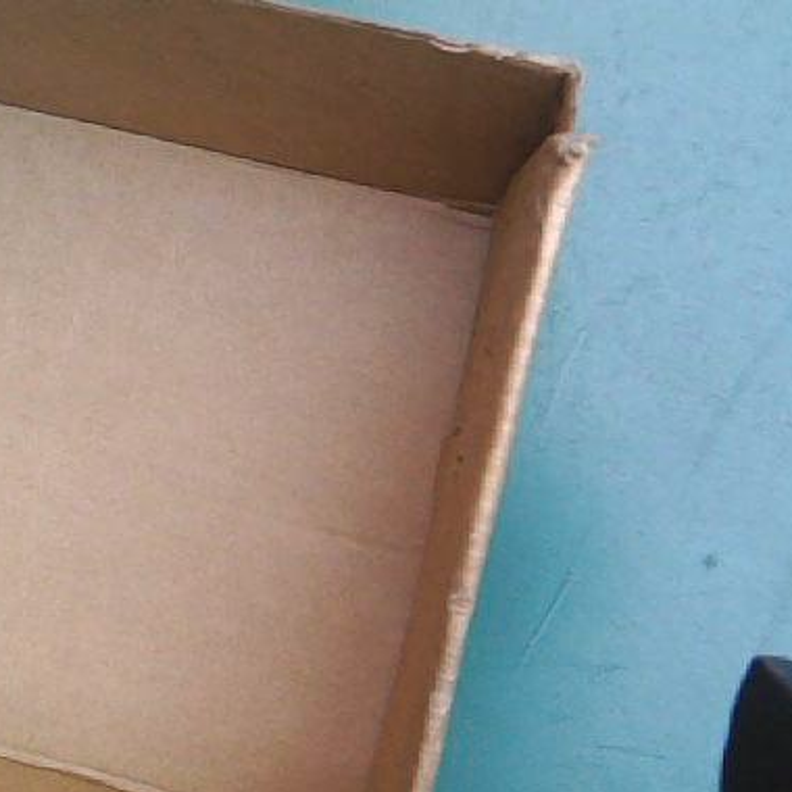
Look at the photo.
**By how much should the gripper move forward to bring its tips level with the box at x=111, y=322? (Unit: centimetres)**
17.7 centimetres or so.

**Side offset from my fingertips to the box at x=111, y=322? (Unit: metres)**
Maybe 0.064 metres left.

